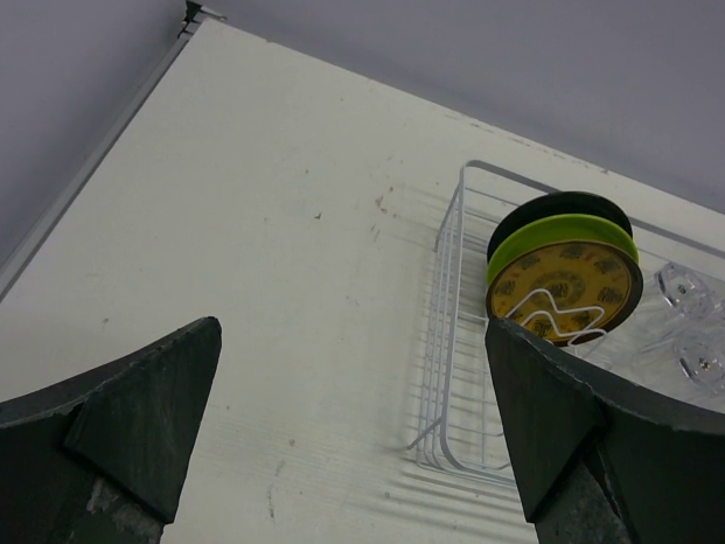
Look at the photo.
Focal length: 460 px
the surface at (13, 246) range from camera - 42.2 centimetres.
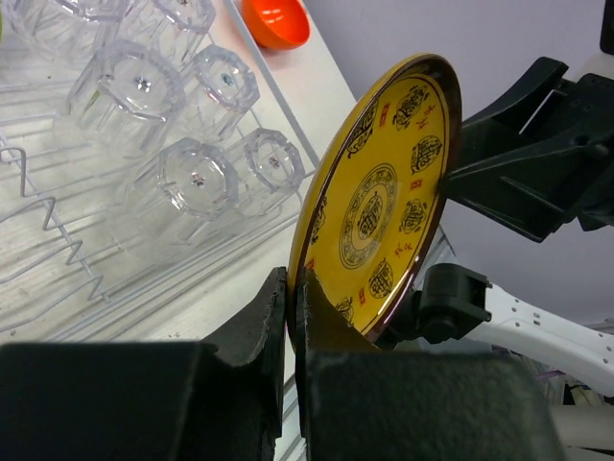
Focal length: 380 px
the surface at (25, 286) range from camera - 27.8 centimetres.
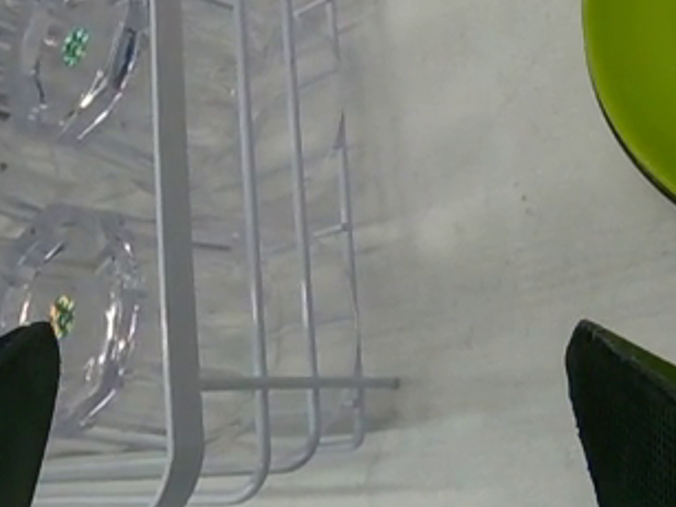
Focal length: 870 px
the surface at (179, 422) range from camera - 20.1 centimetres.
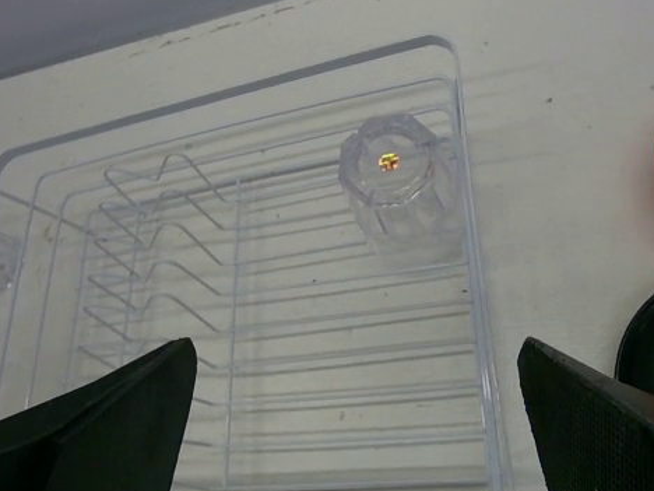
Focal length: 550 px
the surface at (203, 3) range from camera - 63.9 centimetres.
